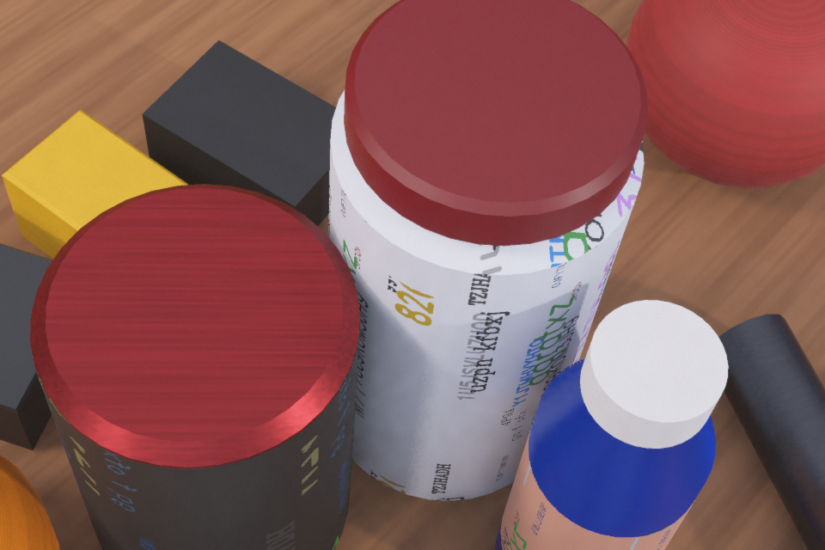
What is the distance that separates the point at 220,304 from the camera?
0.302 m

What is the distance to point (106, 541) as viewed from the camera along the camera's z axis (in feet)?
1.162

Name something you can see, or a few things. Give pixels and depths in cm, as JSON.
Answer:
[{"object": "bottle", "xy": [620, 436], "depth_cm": 29.3}, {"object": "block", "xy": [244, 131], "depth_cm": 43.5}]

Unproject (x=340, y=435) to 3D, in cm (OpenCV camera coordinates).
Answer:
(-1.7, 3.8, 32.2)

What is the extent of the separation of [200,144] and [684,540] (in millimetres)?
193

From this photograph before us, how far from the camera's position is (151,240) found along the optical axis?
0.310 meters

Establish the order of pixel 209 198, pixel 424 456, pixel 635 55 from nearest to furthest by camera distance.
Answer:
pixel 209 198, pixel 424 456, pixel 635 55

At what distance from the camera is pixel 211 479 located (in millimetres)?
292

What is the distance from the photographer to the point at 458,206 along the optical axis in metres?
0.274

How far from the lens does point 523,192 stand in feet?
0.902

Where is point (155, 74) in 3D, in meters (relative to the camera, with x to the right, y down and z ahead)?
(-0.091, -0.071, 0.478)

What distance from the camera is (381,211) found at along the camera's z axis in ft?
0.954

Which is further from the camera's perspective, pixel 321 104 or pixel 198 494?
pixel 321 104

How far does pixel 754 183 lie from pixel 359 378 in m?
0.162

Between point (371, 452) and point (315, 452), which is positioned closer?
point (315, 452)

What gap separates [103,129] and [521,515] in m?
0.179

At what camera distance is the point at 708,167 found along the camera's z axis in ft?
1.427

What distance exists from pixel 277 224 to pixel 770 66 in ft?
0.575
